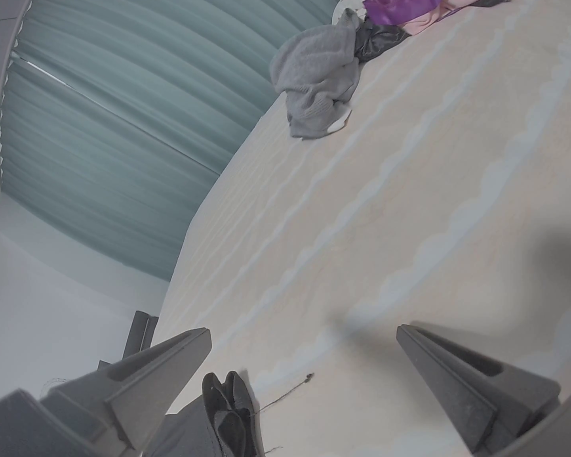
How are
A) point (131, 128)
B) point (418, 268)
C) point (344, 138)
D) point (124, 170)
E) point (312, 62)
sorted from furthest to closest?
point (124, 170) > point (131, 128) > point (312, 62) > point (344, 138) > point (418, 268)

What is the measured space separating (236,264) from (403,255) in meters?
0.255

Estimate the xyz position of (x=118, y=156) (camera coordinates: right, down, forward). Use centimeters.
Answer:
(-136.4, -57.7, 135.6)

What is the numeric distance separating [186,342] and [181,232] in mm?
2099

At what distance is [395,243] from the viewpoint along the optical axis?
0.118 meters

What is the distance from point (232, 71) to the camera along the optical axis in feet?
3.743

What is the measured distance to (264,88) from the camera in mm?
1240

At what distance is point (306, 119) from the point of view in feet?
0.821

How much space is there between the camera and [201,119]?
1314 mm

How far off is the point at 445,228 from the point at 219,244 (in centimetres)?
42.6

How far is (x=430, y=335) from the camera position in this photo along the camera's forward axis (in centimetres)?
6.9

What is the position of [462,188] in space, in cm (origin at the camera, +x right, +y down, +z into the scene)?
(10.2, -2.3, 9.3)

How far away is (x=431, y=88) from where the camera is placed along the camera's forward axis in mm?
140

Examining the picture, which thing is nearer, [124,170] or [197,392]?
[197,392]

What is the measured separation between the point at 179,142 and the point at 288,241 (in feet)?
5.115

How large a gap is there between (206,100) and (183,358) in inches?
62.11

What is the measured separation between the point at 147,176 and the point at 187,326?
1593mm

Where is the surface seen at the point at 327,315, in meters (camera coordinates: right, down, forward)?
(0.029, 0.061, 0.135)

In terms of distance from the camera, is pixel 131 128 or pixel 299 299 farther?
pixel 131 128

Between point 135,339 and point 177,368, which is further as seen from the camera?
point 135,339

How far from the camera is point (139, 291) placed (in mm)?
2017

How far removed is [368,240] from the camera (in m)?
0.136

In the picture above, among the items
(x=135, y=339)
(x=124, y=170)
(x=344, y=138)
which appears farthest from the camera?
(x=135, y=339)
